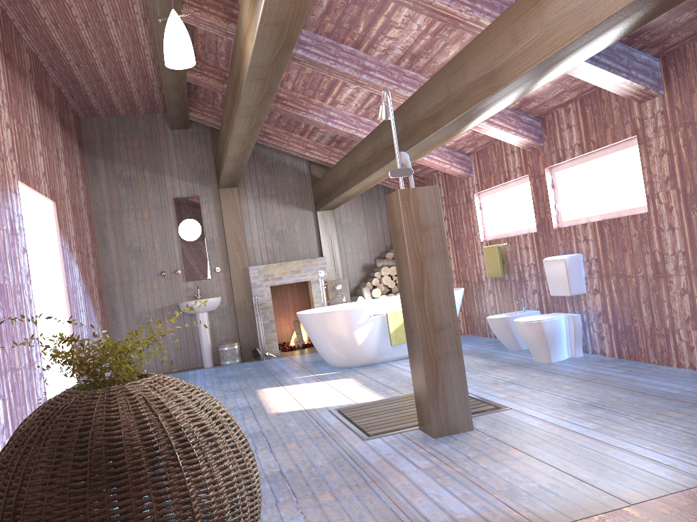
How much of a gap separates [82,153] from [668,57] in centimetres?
694

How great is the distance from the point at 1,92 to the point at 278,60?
7.92 feet

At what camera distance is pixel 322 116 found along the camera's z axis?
6.79 m

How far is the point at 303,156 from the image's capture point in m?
8.43

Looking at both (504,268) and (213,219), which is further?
(213,219)

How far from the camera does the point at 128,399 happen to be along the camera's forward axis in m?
2.05

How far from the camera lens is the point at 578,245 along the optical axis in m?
5.37

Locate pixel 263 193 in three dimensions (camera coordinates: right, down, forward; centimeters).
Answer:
(-124, -99, 884)

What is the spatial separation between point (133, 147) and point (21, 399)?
498 cm

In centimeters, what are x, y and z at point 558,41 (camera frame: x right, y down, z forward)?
(104, -109, 299)

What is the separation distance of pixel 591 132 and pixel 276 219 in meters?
4.96

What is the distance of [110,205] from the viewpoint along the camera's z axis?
830 centimetres

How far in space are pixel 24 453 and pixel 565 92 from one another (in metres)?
4.68

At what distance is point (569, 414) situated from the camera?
3623 millimetres

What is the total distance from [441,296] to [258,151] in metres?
5.87

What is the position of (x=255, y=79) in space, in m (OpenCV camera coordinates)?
(-0.65, -1.27, 4.23)

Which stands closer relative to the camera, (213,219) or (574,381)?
(574,381)

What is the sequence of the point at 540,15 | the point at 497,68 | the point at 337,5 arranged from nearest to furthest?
the point at 540,15 < the point at 497,68 < the point at 337,5

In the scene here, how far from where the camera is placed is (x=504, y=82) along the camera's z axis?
352 cm

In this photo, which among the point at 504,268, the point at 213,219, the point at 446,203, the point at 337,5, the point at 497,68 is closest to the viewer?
the point at 497,68

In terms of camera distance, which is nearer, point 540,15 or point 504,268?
point 540,15

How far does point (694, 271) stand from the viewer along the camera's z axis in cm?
415

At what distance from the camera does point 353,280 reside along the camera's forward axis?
9.10 meters
